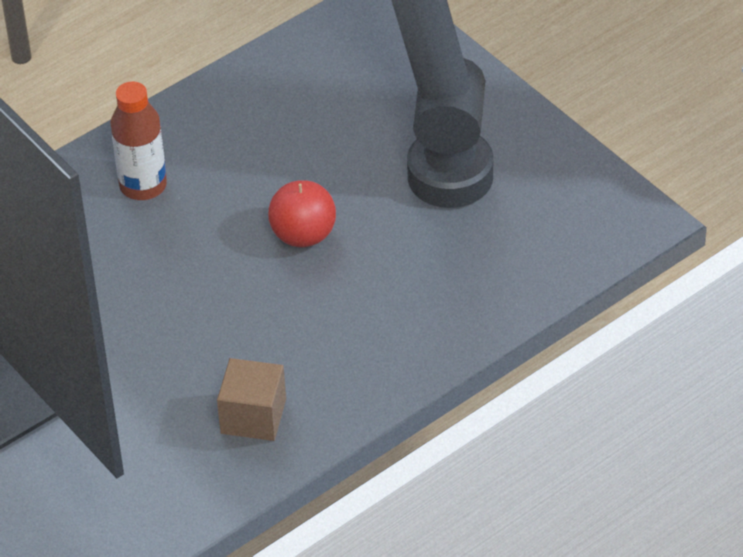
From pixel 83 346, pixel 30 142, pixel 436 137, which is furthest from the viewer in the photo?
pixel 436 137

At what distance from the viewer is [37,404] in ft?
8.452

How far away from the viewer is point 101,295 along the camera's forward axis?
2679 millimetres

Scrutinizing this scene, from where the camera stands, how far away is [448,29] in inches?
102.57

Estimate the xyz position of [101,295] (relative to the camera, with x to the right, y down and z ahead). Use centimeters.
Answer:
(-25.9, 1.6, 267.9)

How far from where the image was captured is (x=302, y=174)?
109.44 inches

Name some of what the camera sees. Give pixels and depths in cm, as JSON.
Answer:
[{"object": "cube", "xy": [251, 399], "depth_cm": 252.0}]

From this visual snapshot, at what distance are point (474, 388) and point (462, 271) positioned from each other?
0.132m

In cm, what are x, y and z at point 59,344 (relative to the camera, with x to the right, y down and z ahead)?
(-25.7, 5.5, 231.2)

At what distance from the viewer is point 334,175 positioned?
2778 mm

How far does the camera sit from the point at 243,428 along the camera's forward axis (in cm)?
254.6

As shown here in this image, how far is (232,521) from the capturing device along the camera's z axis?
249.2 centimetres

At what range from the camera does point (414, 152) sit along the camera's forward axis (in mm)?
2746

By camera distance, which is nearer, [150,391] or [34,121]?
[150,391]

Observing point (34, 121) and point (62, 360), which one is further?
point (34, 121)

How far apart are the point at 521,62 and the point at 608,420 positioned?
4.863 feet

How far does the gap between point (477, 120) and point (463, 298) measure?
0.170 meters

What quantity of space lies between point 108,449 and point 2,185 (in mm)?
256
